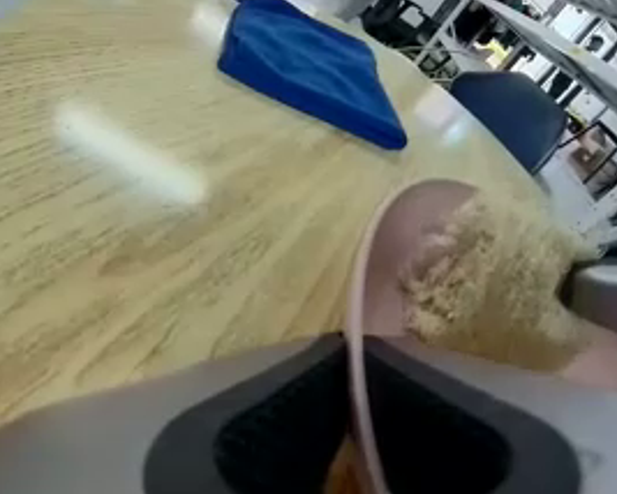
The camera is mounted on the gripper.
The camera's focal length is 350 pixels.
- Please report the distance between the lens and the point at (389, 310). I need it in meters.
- 0.143 m.
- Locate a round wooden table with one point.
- (68, 222)
